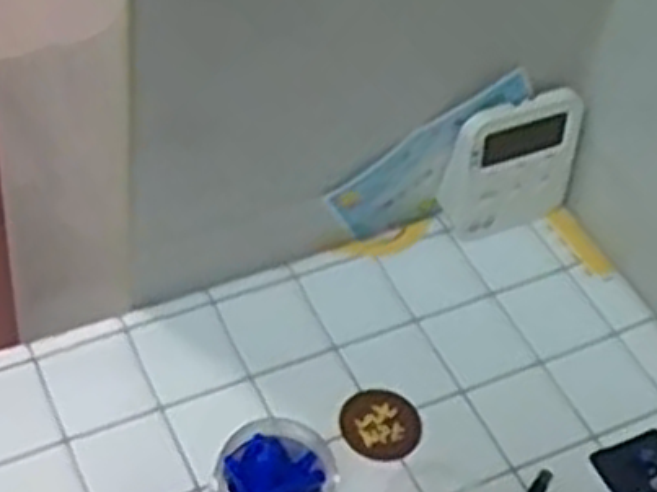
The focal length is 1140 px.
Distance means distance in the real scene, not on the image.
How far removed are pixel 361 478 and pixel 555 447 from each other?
0.101m

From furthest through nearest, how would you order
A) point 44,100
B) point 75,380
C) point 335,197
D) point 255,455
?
point 44,100
point 335,197
point 75,380
point 255,455

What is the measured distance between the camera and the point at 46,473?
0.521 metres

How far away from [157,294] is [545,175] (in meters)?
0.230

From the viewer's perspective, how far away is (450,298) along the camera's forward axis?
0.626 m

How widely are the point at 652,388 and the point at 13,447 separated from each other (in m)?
0.328

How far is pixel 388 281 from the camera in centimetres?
62.4

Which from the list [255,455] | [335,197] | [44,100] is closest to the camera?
[255,455]

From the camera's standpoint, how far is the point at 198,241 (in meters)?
0.591

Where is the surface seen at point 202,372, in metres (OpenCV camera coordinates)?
(-0.063, 0.063, 0.567)

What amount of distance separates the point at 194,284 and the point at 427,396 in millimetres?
135

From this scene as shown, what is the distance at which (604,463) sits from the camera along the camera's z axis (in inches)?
22.52

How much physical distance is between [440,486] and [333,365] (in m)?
0.083

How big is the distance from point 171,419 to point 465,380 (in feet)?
0.501

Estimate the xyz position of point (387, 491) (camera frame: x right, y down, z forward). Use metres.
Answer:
(0.028, 0.116, 0.540)

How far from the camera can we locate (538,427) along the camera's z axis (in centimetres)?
57.7

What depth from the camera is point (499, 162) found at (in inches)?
24.85

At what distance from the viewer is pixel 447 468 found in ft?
1.820

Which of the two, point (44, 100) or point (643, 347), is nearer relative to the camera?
point (643, 347)

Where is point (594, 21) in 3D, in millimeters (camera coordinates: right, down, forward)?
(140, -118, 616)

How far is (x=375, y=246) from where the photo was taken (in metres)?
0.644

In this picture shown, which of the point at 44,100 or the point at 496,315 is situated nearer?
the point at 496,315

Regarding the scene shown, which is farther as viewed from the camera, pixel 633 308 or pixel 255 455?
pixel 633 308
